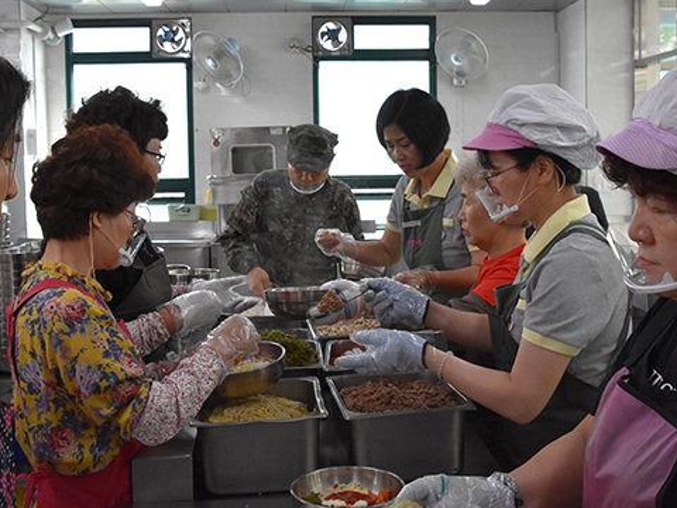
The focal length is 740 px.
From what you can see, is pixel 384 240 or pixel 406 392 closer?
pixel 406 392

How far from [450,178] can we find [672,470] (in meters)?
2.67

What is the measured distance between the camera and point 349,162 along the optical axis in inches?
368

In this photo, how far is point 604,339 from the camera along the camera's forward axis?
6.34ft

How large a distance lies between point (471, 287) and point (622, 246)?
1.58 meters

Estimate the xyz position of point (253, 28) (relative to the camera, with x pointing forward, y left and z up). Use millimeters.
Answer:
(8917, 1033, 2722)

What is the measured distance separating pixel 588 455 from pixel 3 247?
12.5 ft

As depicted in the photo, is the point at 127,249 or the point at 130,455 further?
the point at 127,249

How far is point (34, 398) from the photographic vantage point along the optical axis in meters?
1.79

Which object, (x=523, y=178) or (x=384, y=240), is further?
(x=384, y=240)

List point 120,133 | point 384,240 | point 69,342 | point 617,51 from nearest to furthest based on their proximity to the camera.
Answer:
point 69,342 → point 120,133 → point 384,240 → point 617,51

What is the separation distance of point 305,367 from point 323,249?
1.88m

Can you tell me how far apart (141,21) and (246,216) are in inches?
208

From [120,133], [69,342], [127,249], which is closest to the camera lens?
[69,342]

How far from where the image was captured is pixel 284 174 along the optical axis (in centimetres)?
475

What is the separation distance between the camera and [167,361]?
235cm

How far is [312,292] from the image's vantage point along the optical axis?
11.4 feet

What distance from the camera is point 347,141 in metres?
9.31

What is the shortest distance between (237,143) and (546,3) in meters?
4.04

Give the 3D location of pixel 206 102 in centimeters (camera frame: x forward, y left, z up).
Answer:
(897, 161, 185)

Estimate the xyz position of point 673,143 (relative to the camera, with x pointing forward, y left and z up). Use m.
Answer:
(1.25, -0.56, 0.19)

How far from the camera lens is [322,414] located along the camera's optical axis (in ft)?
6.38

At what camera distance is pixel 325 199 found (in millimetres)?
4679
